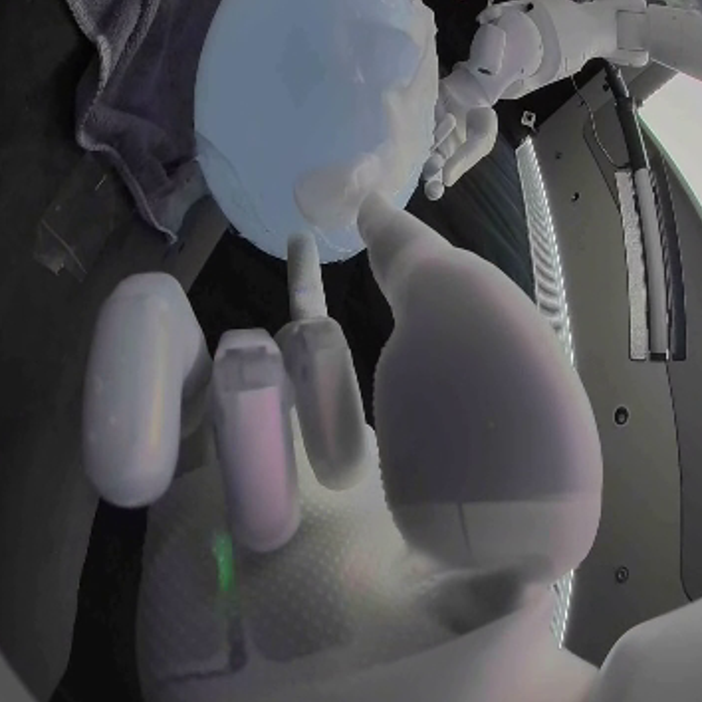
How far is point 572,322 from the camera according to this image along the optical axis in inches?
52.13

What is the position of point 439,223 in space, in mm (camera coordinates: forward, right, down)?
(1025, 372, -427)

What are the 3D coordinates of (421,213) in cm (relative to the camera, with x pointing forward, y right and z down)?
(97.7, 28.1, -43.8)

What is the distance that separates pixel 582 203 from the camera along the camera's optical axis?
1.381 meters

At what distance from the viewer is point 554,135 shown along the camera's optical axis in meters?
1.700

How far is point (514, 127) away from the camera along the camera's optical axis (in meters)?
1.955

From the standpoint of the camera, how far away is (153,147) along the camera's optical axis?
0.390 feet

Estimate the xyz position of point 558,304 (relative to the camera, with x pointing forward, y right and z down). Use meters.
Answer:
(1.379, 1.326, -0.200)

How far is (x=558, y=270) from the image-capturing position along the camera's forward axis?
4.769 ft

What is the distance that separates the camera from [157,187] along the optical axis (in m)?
0.140

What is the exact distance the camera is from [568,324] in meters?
1.335

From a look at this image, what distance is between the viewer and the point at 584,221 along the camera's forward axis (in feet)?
4.436
